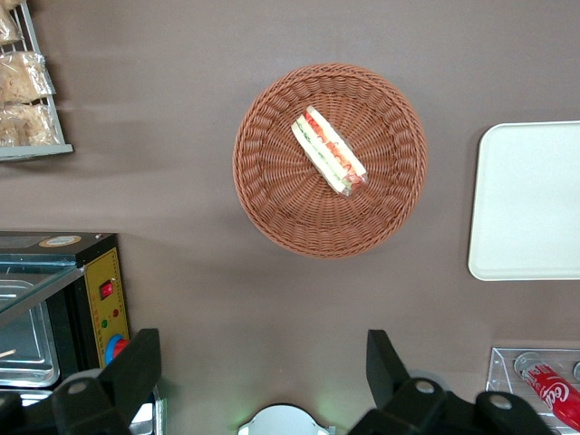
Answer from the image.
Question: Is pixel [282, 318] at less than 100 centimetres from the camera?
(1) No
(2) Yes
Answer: (2) Yes

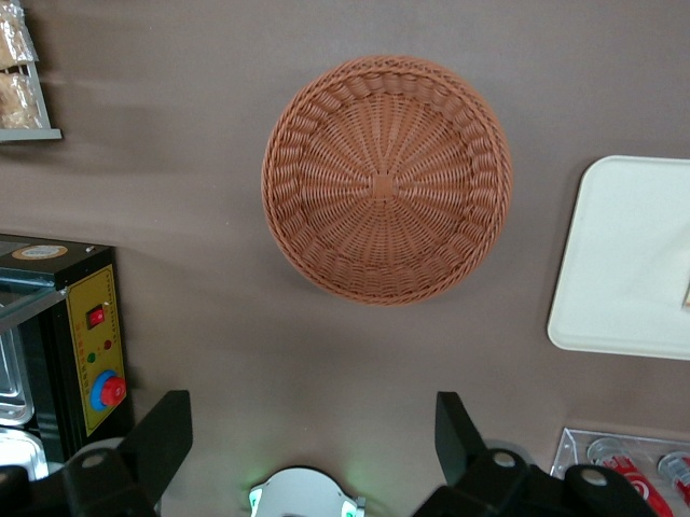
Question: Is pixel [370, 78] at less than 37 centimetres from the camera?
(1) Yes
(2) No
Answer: (2) No

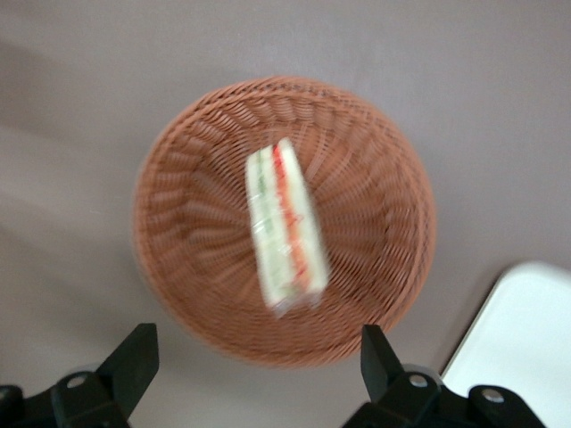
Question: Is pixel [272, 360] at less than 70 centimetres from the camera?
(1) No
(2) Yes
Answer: (2) Yes

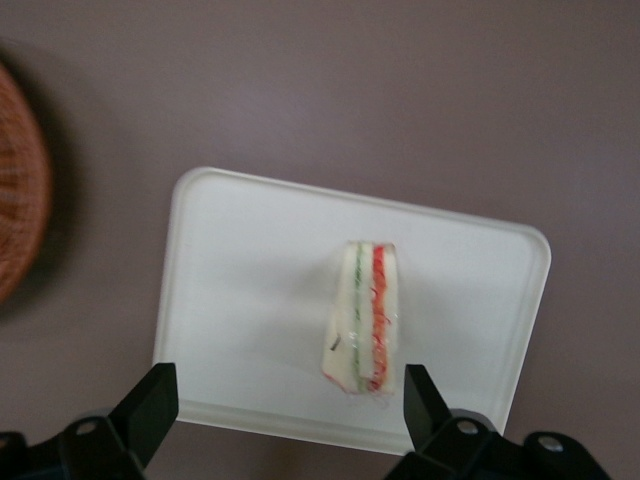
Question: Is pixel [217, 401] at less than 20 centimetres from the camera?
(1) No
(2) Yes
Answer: (1) No

